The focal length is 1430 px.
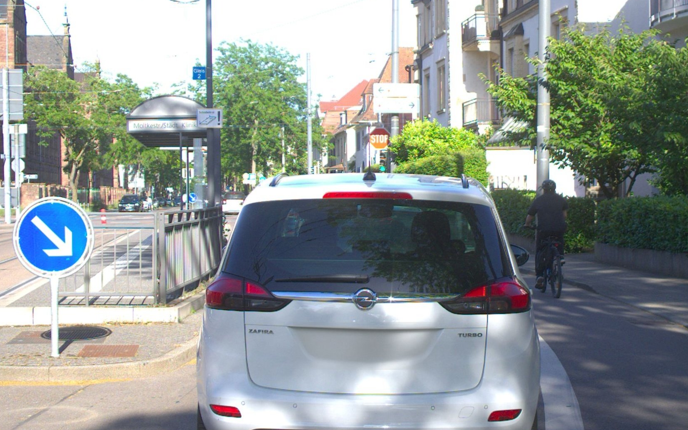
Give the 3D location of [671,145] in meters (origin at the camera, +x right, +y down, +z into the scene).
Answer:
(6.10, -1.29, 26.68)

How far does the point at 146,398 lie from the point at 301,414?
14.2 feet

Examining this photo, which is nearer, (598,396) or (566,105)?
(598,396)

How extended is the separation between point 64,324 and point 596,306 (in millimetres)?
7858

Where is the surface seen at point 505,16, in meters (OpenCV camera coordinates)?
(7.13, -8.69, 63.11)

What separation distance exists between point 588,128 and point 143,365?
21.7 m

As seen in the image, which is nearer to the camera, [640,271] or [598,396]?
[598,396]

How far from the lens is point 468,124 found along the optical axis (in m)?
63.8

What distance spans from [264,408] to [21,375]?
15.9ft

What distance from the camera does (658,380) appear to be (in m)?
11.8

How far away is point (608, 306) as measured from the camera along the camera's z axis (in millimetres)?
19274

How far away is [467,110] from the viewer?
63931 millimetres

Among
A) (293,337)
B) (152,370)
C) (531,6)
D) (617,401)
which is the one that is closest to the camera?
(293,337)

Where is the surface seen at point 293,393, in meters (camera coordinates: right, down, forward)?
(-0.25, 0.87, 6.98)

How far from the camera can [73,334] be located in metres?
13.9

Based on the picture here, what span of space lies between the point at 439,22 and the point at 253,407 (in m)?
65.5

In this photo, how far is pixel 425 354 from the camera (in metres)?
6.79

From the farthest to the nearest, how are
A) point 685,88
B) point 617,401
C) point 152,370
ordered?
point 685,88
point 152,370
point 617,401

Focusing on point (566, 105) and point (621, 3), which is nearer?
point (566, 105)

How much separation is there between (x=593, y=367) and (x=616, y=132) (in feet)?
63.1

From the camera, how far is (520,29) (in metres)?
59.7

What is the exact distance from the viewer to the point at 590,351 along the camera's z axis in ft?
45.7

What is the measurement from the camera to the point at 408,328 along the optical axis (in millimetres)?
6871
